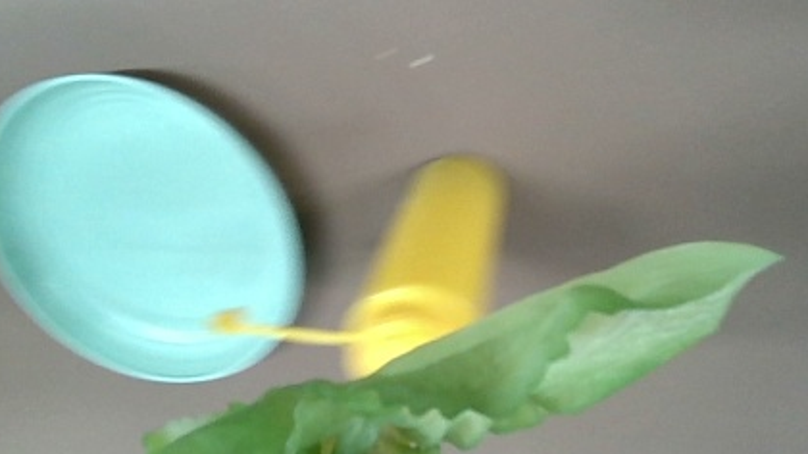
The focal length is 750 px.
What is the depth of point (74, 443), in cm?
56.1
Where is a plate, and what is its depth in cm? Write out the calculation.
Position in the image: (133, 222)
Opposite edges: (10, 100), (264, 354)
Span in the image = √((264 - 10)² + (354 - 100)²) = 359 px
Real span ≈ 20.1 cm
Depth = focal length · real span / span in the image = 750 · 20.1 / 359 = 42.0 cm
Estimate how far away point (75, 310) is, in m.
0.477
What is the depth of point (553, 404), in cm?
15.0
